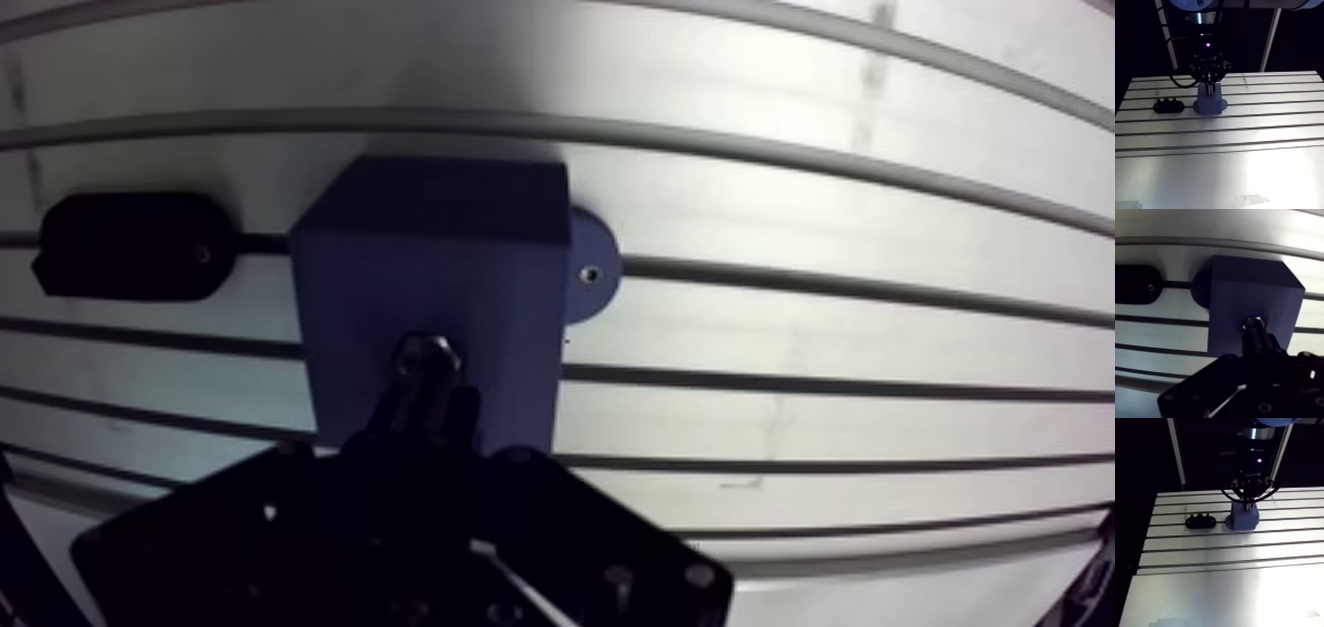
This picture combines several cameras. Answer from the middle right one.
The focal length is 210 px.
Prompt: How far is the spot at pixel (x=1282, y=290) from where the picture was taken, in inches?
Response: 6.3

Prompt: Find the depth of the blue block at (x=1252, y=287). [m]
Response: 0.159

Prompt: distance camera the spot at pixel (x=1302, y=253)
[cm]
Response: 21.7

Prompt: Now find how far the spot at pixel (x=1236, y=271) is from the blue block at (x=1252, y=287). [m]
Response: 0.026

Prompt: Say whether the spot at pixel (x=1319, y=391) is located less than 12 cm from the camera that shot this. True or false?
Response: True

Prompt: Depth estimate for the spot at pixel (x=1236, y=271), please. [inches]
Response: 7.0

